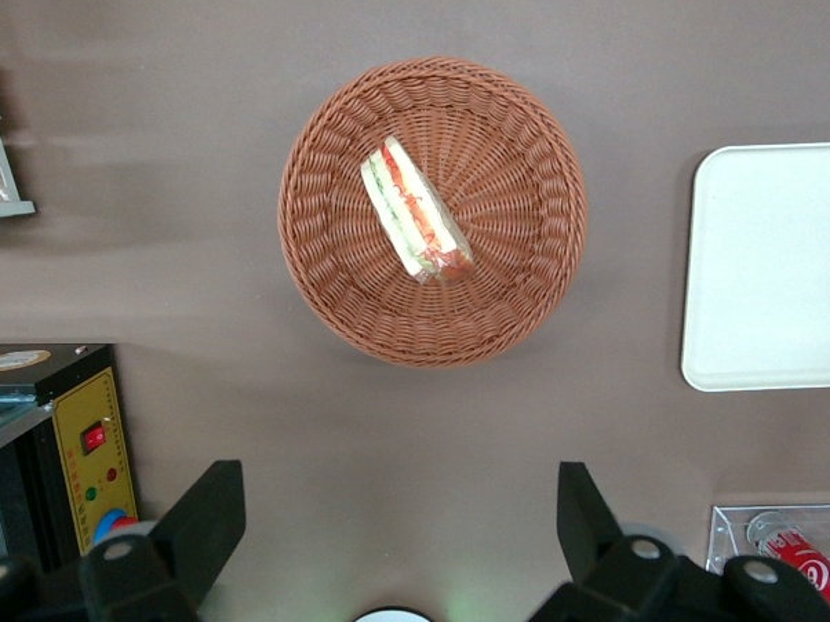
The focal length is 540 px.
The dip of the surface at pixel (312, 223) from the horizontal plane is 58°.
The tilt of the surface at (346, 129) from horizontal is 62°.
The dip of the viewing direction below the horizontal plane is 74°.
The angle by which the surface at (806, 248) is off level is 0°.
